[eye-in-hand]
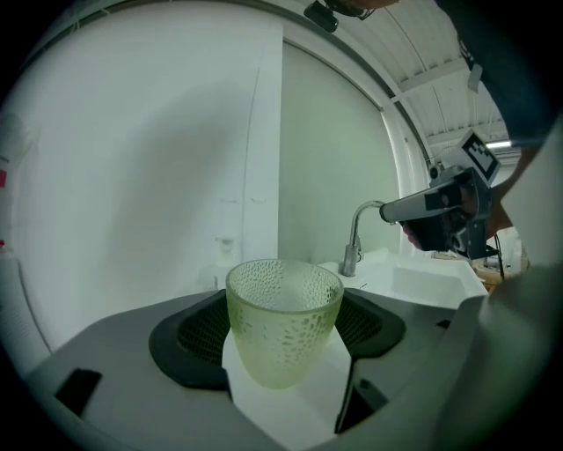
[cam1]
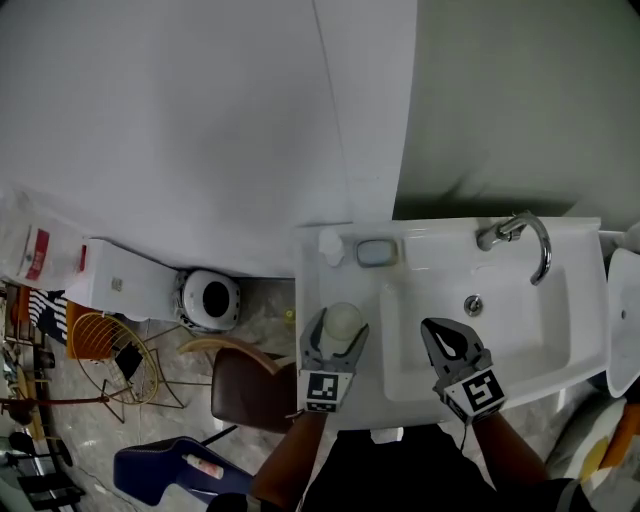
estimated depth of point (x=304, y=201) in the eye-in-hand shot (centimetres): 56.1
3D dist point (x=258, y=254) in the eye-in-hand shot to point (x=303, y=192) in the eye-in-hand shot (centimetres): 34.8
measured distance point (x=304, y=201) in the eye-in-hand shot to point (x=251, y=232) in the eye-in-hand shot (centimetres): 32.1
